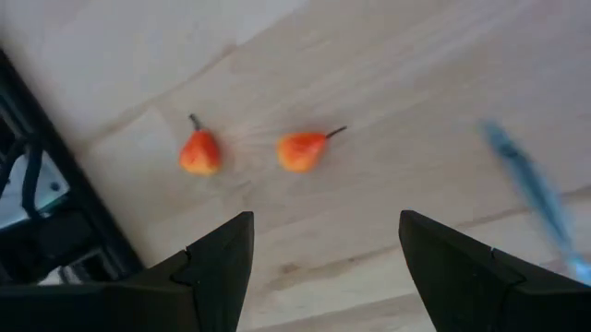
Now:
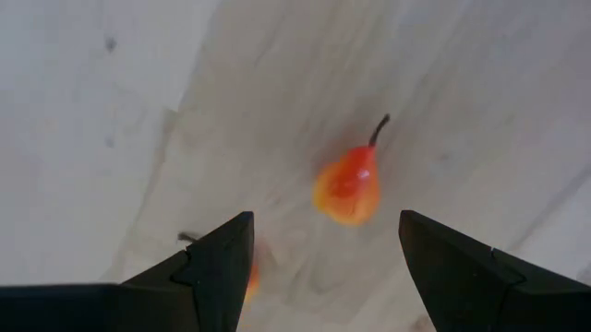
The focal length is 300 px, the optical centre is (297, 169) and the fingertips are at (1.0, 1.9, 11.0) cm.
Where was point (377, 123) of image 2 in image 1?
[338, 127]
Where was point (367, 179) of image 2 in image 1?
[315, 152]
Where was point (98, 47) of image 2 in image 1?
out of view
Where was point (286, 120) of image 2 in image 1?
[292, 92]
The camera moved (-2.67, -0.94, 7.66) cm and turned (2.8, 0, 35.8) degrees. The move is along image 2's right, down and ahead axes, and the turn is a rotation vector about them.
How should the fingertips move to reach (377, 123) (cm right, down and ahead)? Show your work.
Match in image 1: (338, 127)
Lens distortion: small
Corrected for the turn = (338, 127) rotated by (-2.8, 0, -35.8) degrees = (310, 125)
Parallax in x = 310 - 377 = -67 px
Pixels from centre = 310 - 297 = 13 px
Depth = (focal length × move right - pixels from centre × move ahead) / parallax = (300 × (-2.67) - 13 × 7.66) / (-67) = (-801 - 99.58) / (-67) = -900.58 / (-67) = 13.4 cm
Right of the camera = (x - centre x) × depth / focal length = (377 - 297) × 13.4 / 300 = 3.6 cm
Down from the camera = (y - centre y) × depth / focal length = (123 - 169) × 13.4 / 300 = -2.1 cm
Offset = (right, down, depth) - fingertips = (3.6, -2.1, 13.4) - (1.0, 1.9, 11.0) = (2.6, -4.0, 2.4) cm
Between the fingers? no
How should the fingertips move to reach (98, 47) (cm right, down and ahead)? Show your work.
Match in image 1: out of view, so can't triangulate
Depth by eye ≈ 12.4 cm
Right of the camera ≈ -8.4 cm
Down from the camera ≈ -5.1 cm
Offset = (right, down, depth) - fingertips = (-8.4, -5.1, 12.4) - (1.0, 1.9, 11.0) = (-9.4, -7.0, 1.4) cm
Between the fingers? no
